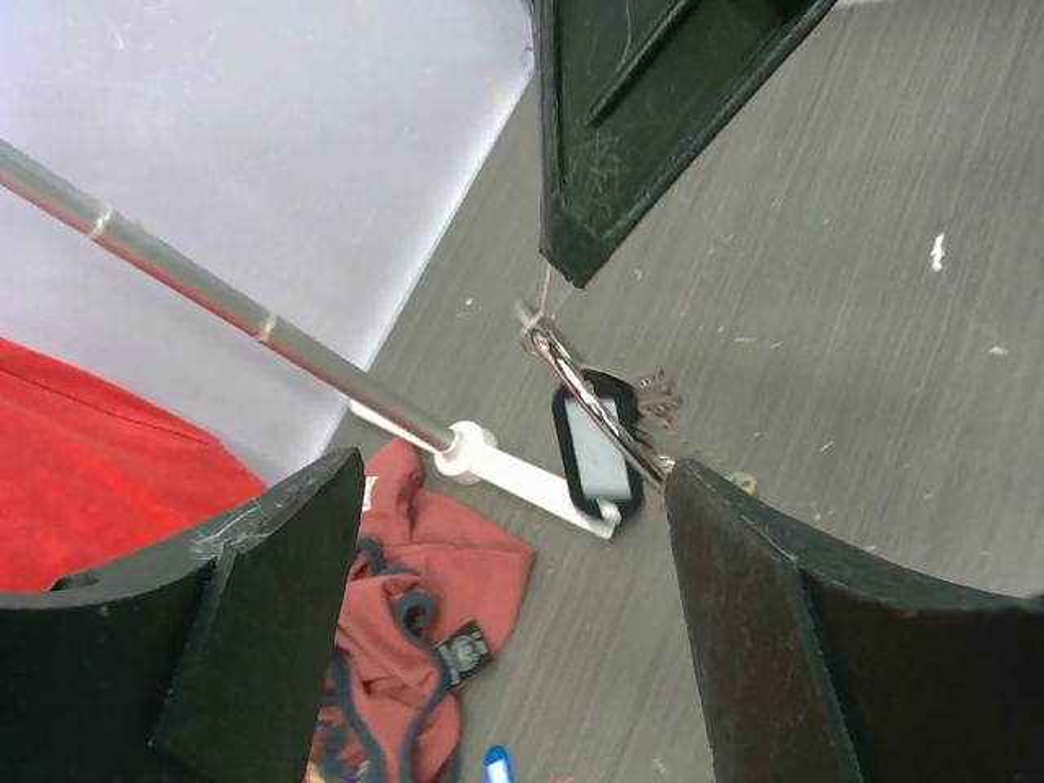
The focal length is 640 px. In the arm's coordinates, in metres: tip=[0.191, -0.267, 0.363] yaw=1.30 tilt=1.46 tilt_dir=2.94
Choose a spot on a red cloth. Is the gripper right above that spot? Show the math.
Red cloth: pixel (106, 473)
Spot straight below the gripper: (805, 674)
Offset right in the picture ~ -0.371 m
Offset up in the picture ~ 0.115 m
Picture right, in the arm's axes = (cos(yaw), sin(yaw)) = (cos(1.30), sin(1.30)) = (0.267, 0.964)
Picture up, in the arm's axes = (-sin(yaw), cos(yaw)) = (-0.964, 0.267)
Move = offset right * picture right + offset up * picture up = -0.371 * (0.267, 0.964) + 0.115 * (-0.964, 0.267) = (-0.210, -0.327) m
Target = tip + move = (0.191, -0.267) + (-0.210, -0.327) = (-0.019, -0.594) m
Length of the move = sqrt((-0.210)**2 + (-0.327)**2) = 0.389 m
Lined up (within 0.02 m)? 0.389 >= 0.02, so no
